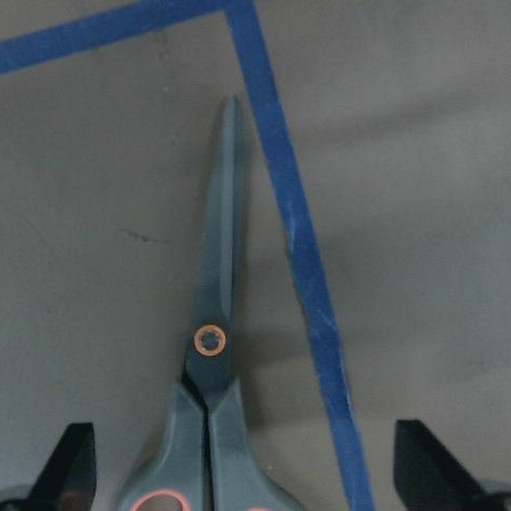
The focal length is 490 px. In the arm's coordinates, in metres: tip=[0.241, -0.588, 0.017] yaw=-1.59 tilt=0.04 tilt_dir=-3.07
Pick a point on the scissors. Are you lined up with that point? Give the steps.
Scissors: at (203, 468)
Spot straight below the gripper: (238, 416)
Gap right in the image ≈ -0.013 m
Gap up in the image ≈ -0.020 m
Image right, in the arm's axes = (cos(yaw), sin(yaw)) = (cos(-1.59), sin(-1.59)) = (-0.019, -1.000)
Image up, in the arm's axes = (-sin(yaw), cos(yaw)) = (1.000, -0.019)
Move = gap right × image right + gap up × image up = -0.013 × (-0.019, -1.000) + (-0.020) × (1.000, -0.019) = (-0.020, 0.013) m
New position = tip + move = (0.241, -0.588) + (-0.020, 0.013) = (0.221, -0.575) m
Distance to move = √((-0.020)² + 0.013²) = 0.024 m
Lined up (within 0.02 m)? 0.024 ≥ 0.02, so no
